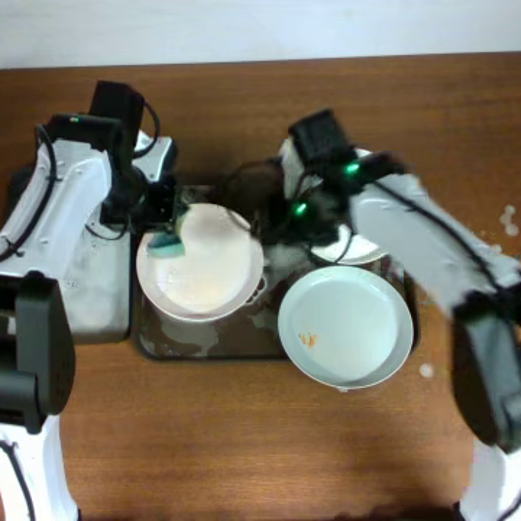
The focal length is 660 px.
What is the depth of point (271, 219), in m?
0.804
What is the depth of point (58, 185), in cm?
59.3
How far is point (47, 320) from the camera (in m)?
0.501
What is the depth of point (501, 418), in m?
0.499
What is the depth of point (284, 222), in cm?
81.2
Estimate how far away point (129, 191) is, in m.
0.763
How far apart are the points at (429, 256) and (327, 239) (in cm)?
28.9
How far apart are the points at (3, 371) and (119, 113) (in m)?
0.326
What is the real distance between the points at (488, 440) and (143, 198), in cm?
46.6
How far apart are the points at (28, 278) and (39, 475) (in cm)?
20.1
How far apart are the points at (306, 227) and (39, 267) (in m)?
0.360
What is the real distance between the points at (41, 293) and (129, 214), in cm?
31.2
